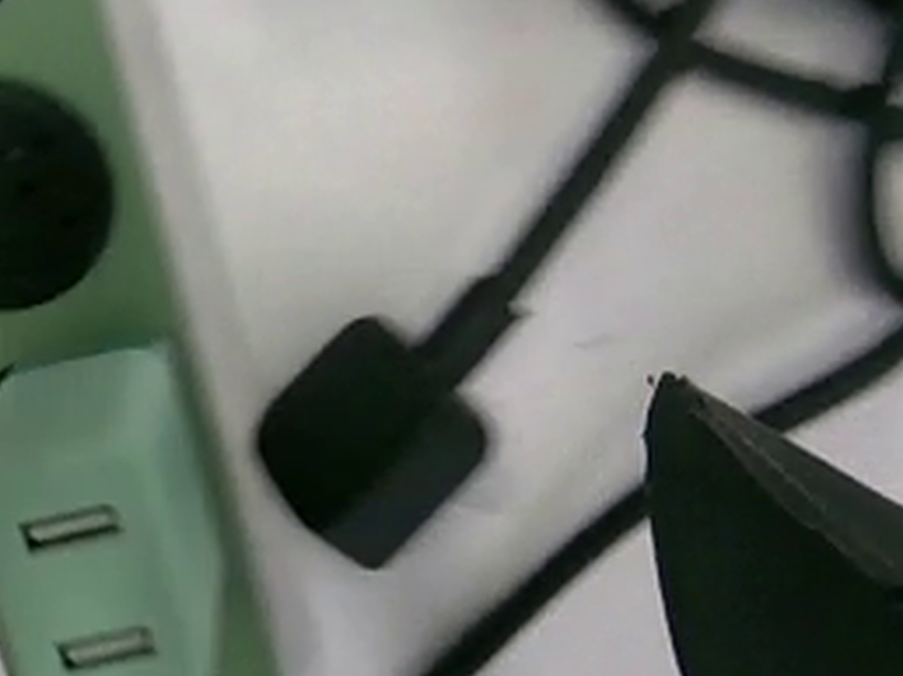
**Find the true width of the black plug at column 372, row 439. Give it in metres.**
0.040 m

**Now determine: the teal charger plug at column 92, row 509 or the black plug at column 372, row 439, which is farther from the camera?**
the black plug

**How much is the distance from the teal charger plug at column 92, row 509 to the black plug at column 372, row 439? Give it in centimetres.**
6.6 cm

